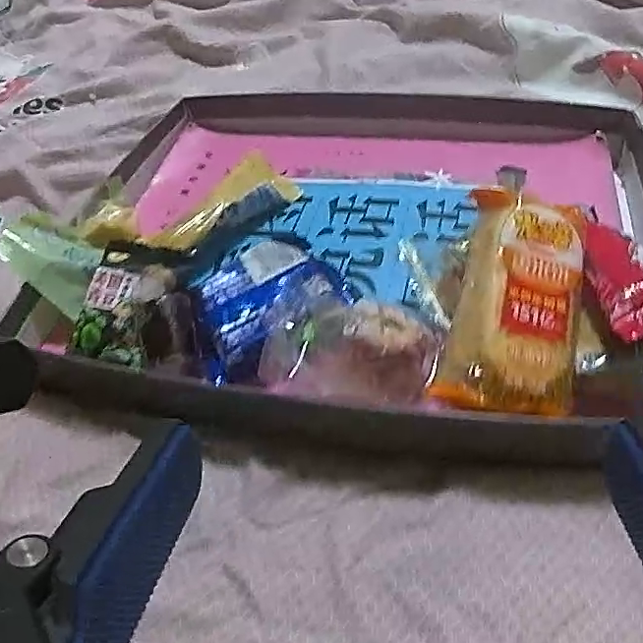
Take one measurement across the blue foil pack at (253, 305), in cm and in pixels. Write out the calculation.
Physical size ≈ 5.9 cm
Endpoints: (205, 344), (313, 259)
Apparent size = √((313 - 205)² + (344 - 259)²) = 137 px
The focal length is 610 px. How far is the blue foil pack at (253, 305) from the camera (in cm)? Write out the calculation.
Depth = focal length · physical size / apparent size = 610 · 5.9 / 137 = 26.3 cm
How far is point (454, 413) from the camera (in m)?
0.197
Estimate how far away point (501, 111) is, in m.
0.367
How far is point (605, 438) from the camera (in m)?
0.193
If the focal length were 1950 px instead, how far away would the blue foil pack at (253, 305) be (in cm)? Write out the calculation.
Depth = focal length · physical size / apparent size = 1950 · 5.9 / 137 = 84.0 cm
